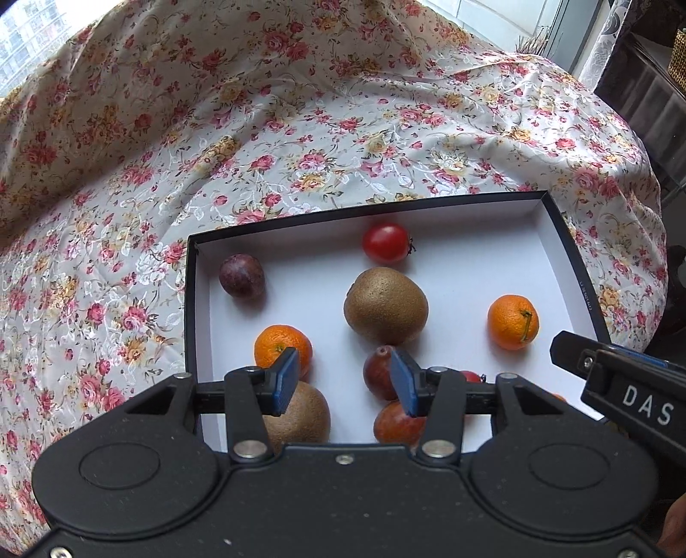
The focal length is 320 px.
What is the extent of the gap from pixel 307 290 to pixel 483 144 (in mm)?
243

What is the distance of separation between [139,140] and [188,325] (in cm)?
29.0

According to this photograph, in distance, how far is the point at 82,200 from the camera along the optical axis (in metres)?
0.302

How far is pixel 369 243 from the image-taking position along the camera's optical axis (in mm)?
246

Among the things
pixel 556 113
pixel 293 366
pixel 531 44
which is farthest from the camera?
pixel 531 44

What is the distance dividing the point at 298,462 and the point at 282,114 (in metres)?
0.381

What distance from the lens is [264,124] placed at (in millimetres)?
338

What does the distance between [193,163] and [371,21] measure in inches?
11.79

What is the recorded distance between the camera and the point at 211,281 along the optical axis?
0.827 ft

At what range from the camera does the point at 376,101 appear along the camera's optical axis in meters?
0.368

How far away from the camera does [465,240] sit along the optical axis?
0.884 feet

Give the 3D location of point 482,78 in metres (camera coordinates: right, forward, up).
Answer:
(0.202, 0.373, 0.297)

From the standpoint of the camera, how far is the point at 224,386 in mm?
94

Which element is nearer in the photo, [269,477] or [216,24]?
[269,477]

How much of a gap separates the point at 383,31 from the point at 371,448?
1.541ft

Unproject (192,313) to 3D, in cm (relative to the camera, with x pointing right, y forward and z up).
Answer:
(-11.0, 21.0, -2.4)

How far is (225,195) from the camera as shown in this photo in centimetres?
29.5

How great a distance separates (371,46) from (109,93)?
34.7 cm

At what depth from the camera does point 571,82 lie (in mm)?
354

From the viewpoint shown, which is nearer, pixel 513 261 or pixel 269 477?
pixel 269 477

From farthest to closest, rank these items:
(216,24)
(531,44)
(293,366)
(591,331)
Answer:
1. (531,44)
2. (216,24)
3. (591,331)
4. (293,366)

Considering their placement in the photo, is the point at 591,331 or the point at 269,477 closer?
the point at 269,477

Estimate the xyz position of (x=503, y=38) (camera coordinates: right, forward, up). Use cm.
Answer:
(132.3, 187.0, 202.5)
